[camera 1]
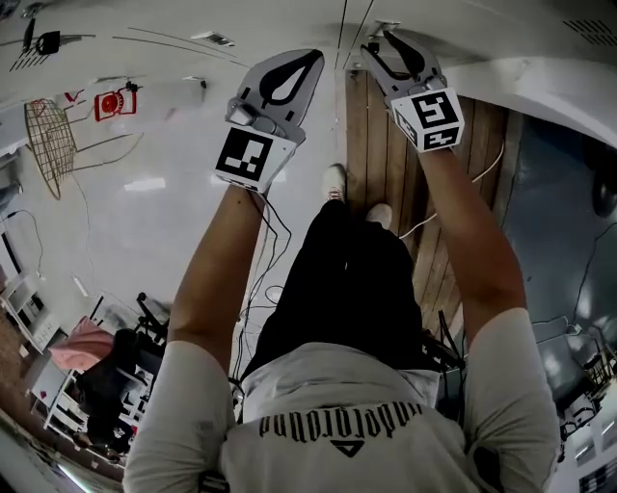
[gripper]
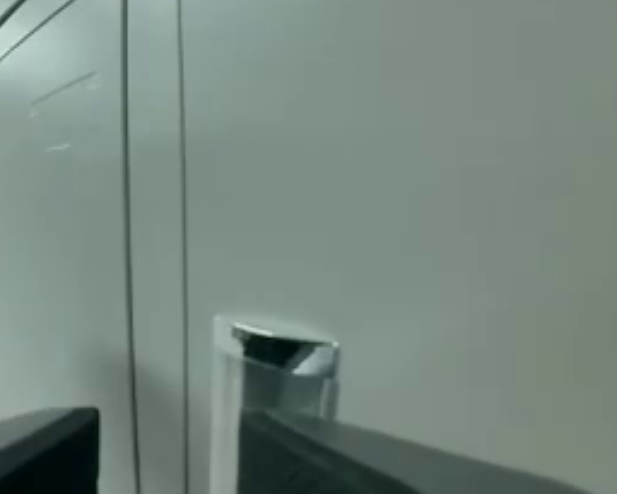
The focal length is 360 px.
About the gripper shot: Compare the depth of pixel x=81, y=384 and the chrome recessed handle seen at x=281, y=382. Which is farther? pixel x=81, y=384
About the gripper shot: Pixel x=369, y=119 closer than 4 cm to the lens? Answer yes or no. no
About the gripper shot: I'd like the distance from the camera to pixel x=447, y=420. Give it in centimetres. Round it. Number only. 10
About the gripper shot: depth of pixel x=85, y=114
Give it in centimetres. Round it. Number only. 14
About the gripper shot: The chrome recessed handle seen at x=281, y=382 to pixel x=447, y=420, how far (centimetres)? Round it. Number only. 5
